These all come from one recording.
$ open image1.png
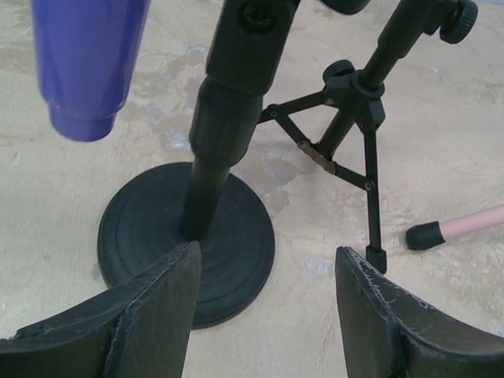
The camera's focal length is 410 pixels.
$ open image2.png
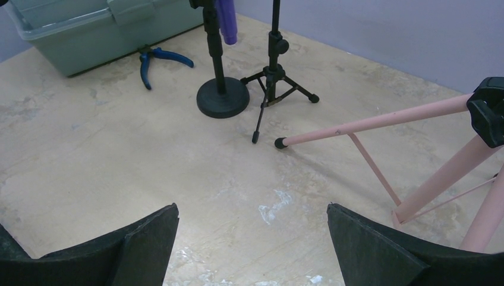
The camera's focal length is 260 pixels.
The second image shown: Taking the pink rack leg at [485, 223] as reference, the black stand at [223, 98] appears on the left side in the photo.
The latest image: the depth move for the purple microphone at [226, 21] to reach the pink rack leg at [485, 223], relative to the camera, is closer
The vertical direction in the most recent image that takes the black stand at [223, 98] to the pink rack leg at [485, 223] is down.
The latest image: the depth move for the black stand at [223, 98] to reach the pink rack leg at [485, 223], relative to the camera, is closer
